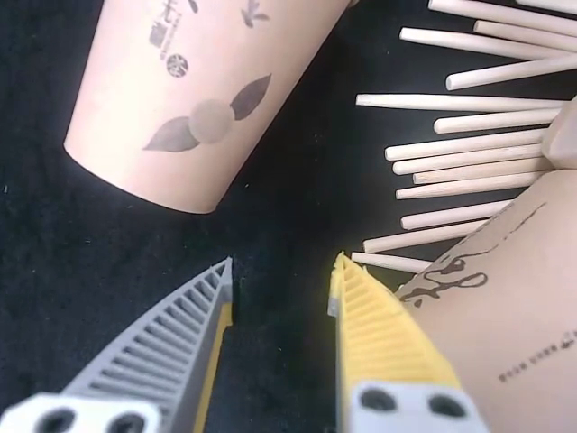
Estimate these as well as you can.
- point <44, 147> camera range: 17.0 centimetres
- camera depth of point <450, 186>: 16.6 centimetres
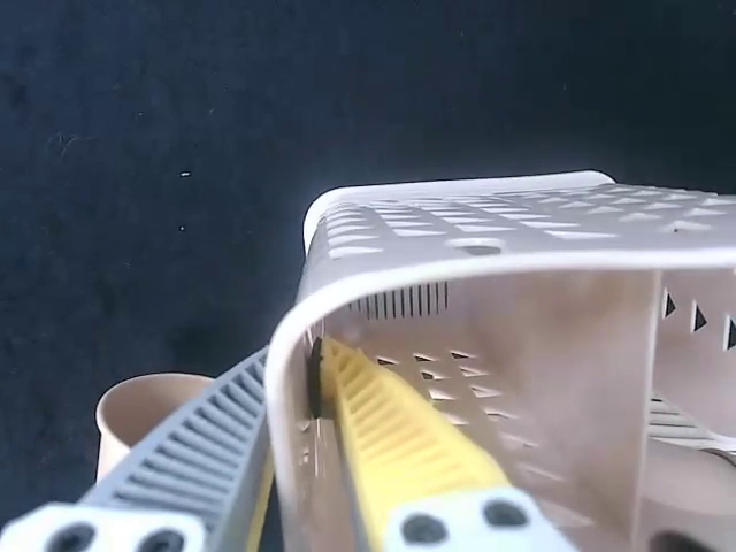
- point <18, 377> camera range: 24.0 centimetres
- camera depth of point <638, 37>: 23.0 centimetres
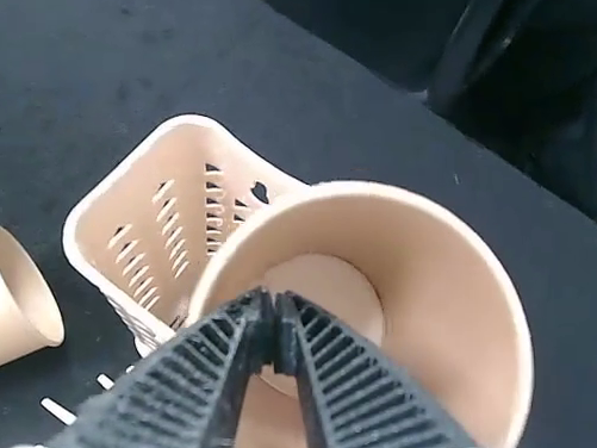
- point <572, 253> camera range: 37.7 centimetres
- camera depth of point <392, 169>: 38.6 centimetres
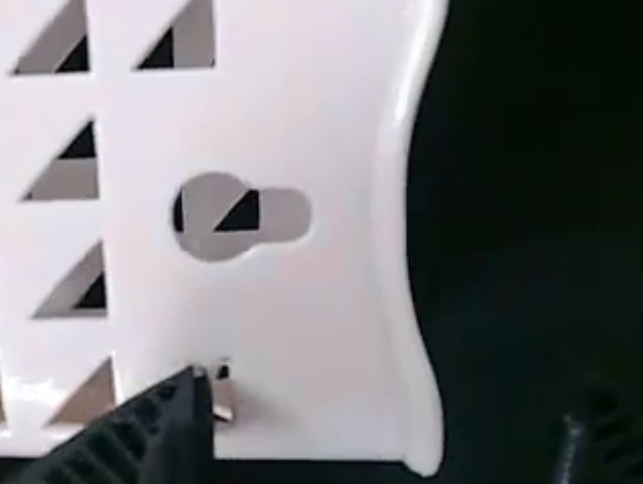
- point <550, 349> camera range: 19.3 centimetres
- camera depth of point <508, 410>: 19.6 centimetres
